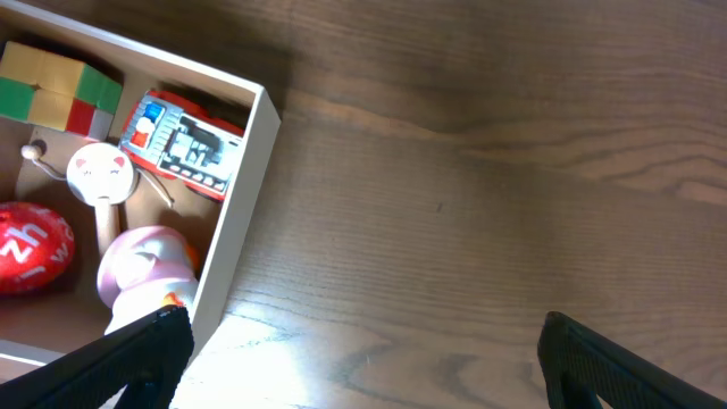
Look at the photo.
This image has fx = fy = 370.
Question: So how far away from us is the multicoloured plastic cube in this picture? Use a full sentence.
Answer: The multicoloured plastic cube has a depth from the camera of 24.4 centimetres.

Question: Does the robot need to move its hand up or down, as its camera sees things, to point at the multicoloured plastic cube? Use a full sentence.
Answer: To line up on the multicoloured plastic cube, the camera view shows the gripper should go up.

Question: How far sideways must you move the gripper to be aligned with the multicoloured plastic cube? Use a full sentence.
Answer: To be in line with the multicoloured plastic cube, the fingertips should slide 20.2 centimetres to the left.

